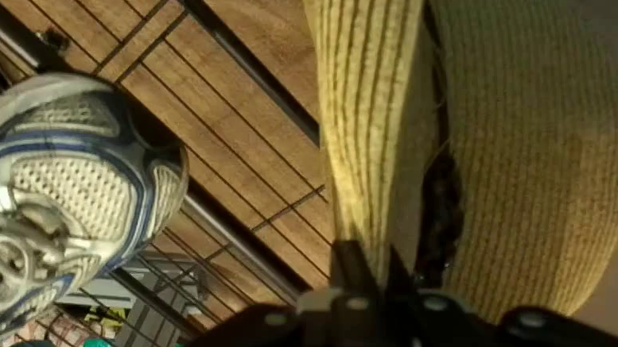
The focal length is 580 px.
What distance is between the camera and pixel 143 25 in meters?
0.58

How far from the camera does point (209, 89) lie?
0.63 meters

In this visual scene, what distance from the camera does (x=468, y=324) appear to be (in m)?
0.12

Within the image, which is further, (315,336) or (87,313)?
(87,313)

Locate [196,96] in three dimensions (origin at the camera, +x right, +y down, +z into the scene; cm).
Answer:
(-12.3, -8.4, 63.8)

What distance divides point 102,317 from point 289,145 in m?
0.44

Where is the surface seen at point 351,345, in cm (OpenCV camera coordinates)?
(0.7, 3.1, 10.3)

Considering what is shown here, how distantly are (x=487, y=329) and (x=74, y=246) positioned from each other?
201 mm

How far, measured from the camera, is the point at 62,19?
600 millimetres

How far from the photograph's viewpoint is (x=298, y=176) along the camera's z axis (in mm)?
686

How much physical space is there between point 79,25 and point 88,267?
1.342 ft

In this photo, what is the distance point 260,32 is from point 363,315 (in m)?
0.50

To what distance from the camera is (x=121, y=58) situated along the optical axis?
61.7 cm

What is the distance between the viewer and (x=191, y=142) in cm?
67.4

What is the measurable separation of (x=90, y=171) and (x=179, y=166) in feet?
0.14

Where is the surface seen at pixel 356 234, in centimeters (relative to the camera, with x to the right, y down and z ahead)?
(1.2, 1.6, 15.2)

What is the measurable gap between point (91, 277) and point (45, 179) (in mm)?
60

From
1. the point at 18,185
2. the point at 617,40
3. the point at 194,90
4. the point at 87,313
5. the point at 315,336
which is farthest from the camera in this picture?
the point at 617,40

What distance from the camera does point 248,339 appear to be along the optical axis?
0.11 meters

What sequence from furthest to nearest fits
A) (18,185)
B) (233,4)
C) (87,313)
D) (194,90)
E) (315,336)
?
(87,313) → (194,90) → (233,4) → (18,185) → (315,336)

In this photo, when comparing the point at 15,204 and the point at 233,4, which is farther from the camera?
the point at 233,4

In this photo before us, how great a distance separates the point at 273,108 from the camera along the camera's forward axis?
63.7cm
